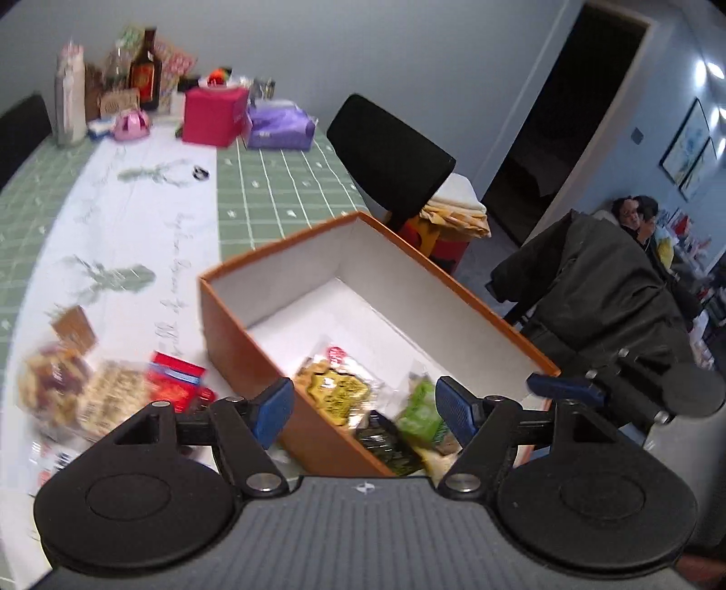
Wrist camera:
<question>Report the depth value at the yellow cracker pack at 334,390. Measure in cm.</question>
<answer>Around 32.2cm.</answer>
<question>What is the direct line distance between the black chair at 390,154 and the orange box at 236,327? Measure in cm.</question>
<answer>Around 61.4cm.</answer>
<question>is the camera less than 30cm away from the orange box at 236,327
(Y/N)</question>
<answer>Y.</answer>
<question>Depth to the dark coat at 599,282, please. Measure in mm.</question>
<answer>Around 569mm.</answer>
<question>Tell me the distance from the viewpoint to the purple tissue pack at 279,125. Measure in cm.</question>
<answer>Around 65.5cm.</answer>
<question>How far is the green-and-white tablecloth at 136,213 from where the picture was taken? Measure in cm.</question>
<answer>Around 43.5cm.</answer>
